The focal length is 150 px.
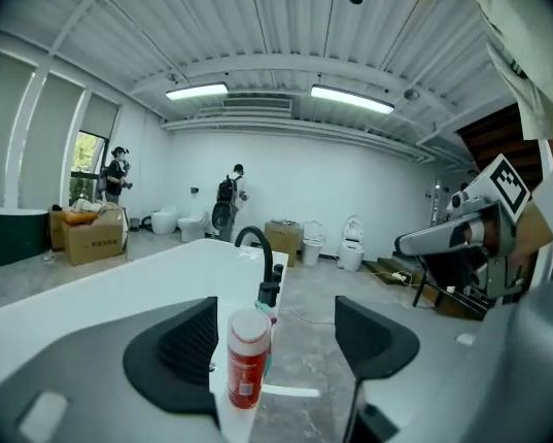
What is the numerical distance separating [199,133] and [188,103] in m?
0.74

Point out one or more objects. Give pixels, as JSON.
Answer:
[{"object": "red bottle", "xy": [249, 358]}]

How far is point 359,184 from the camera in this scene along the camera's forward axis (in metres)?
2.94

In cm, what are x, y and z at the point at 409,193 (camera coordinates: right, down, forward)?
(295.4, -65.8, 284.1)

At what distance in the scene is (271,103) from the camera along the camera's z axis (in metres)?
2.25

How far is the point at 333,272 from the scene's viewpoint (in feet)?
7.90

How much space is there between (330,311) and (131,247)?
2897 mm

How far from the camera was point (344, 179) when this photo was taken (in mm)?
2966

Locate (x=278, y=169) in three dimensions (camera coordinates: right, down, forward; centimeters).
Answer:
(4.2, -105.5, 307.0)

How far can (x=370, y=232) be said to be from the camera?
118.16 inches

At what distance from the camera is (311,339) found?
3.183 ft

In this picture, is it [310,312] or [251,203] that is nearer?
[310,312]

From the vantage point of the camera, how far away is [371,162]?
2877mm

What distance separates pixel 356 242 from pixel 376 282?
906mm

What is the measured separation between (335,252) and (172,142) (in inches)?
183.85

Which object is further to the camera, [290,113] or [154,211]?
[154,211]

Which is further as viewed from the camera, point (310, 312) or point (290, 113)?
point (290, 113)

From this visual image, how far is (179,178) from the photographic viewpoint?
3331 mm
